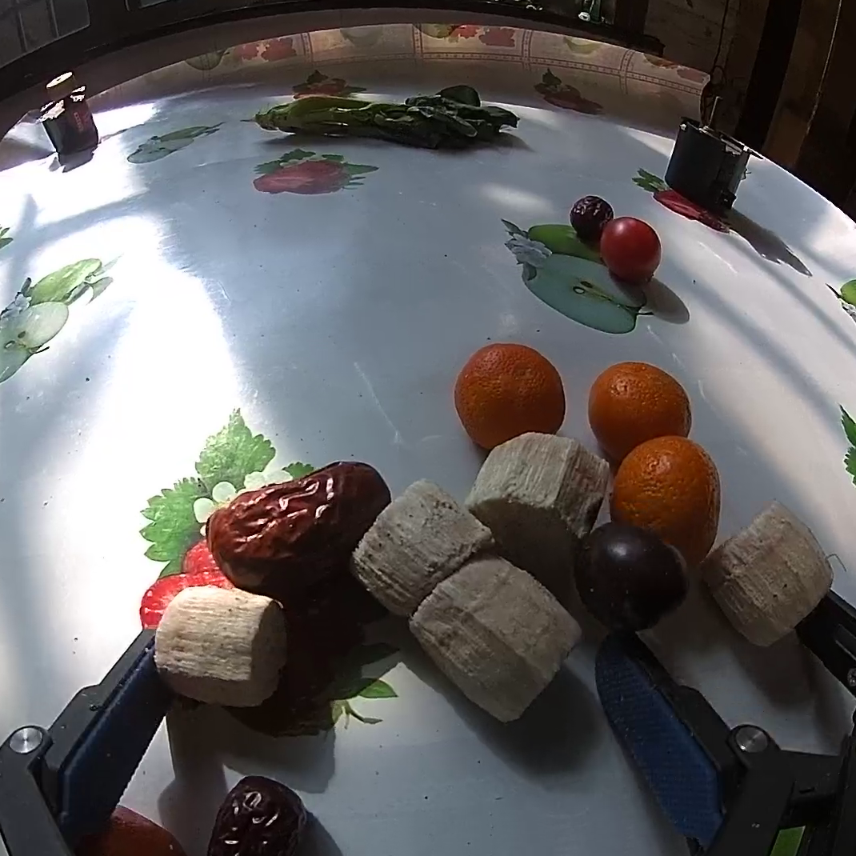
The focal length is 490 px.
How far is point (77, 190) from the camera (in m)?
0.277
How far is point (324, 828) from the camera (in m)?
0.089
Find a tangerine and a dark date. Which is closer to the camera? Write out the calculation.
Tangerine: pixel (510, 392), depth: about 12.4 cm
Dark date: pixel (261, 822), depth: about 7.5 cm
Compare the depths: 7.5 < 12.4
Answer: dark date
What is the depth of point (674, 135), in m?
0.374
